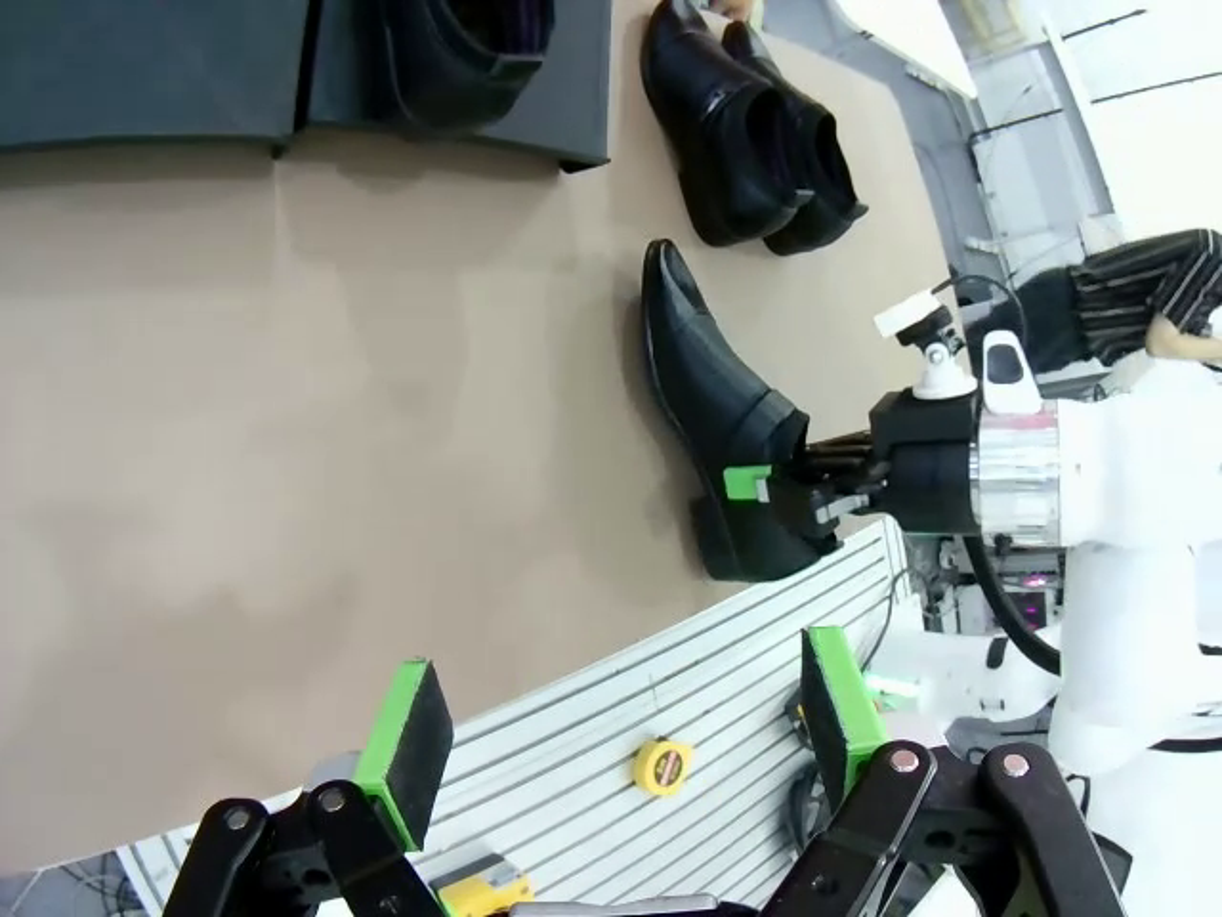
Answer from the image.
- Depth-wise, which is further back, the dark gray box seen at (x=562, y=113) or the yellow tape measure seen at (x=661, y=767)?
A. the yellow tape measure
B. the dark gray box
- A.
